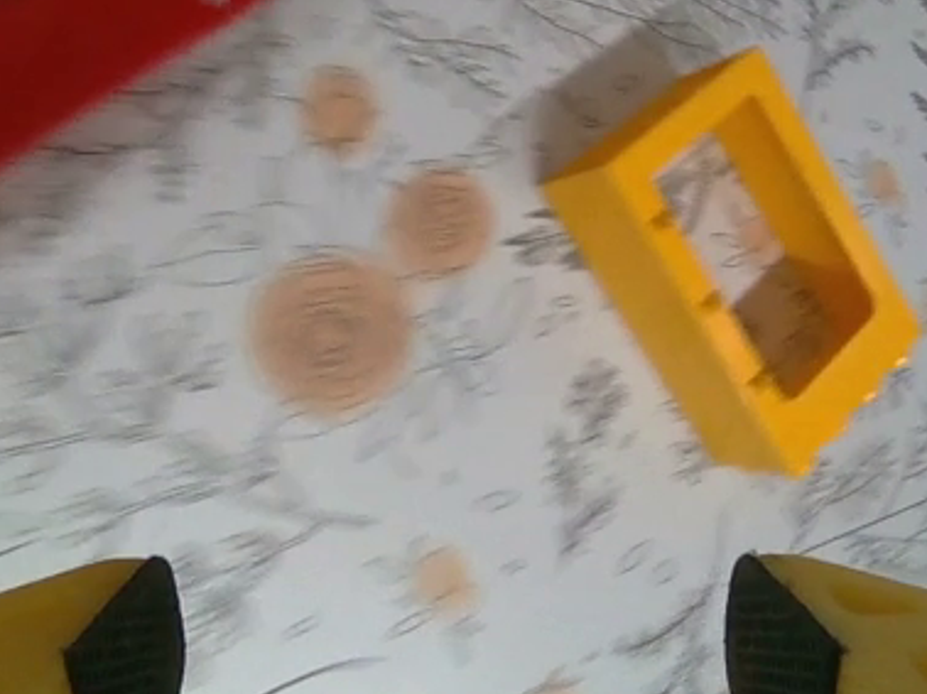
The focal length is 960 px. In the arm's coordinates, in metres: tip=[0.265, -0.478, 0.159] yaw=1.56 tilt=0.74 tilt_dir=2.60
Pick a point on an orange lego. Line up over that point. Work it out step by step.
Orange lego: pixel (761, 415)
Going straight down, the gripper lands at: (199, 497)
Error right in the picture ≈ 0.135 m
Error up in the picture ≈ 0.016 m
Picture right, in the arm's axes = (cos(yaw), sin(yaw)) = (cos(1.56), sin(1.56)) = (0.011, 1.000)
Picture up, in the arm's axes = (-sin(yaw), cos(yaw)) = (-1.000, 0.011)
Move = error right · picture right + error up · picture up = 0.135 · (0.011, 1.000) + 0.016 · (-1.000, 0.011) = (-0.015, 0.135) m
New position = tip + move = (0.265, -0.478) + (-0.015, 0.135) = (0.250, -0.343) m
Distance to move = √((-0.015)² + 0.135²) = 0.136 m
Lined up already (within 0.02 m)? 0.136 ≥ 0.02, so no
